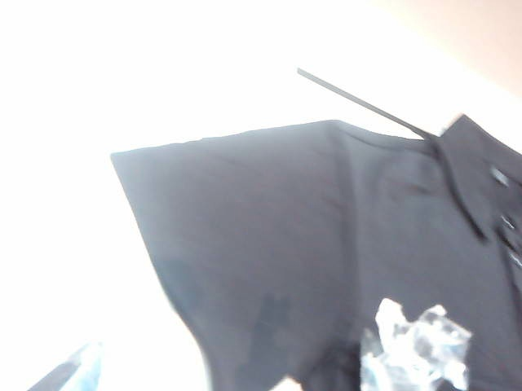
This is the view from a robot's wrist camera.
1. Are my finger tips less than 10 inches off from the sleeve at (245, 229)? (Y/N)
Y
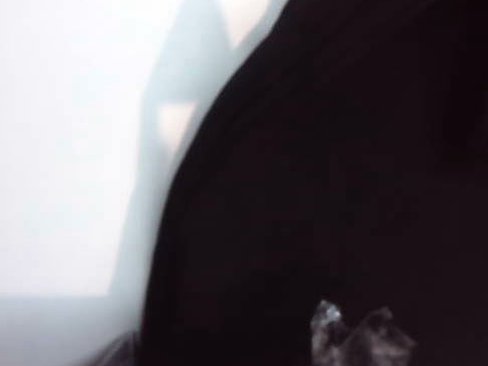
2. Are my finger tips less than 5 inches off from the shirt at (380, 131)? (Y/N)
Y
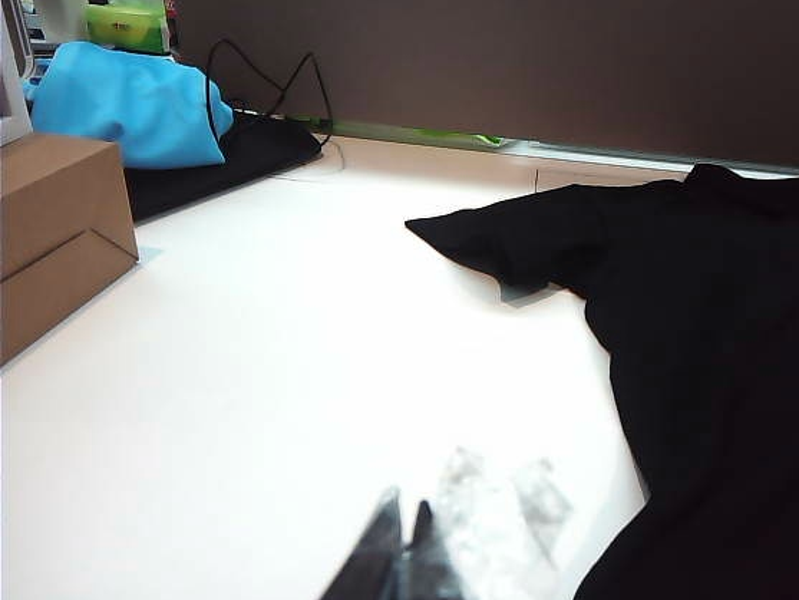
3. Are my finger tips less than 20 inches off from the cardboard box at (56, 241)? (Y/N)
Y
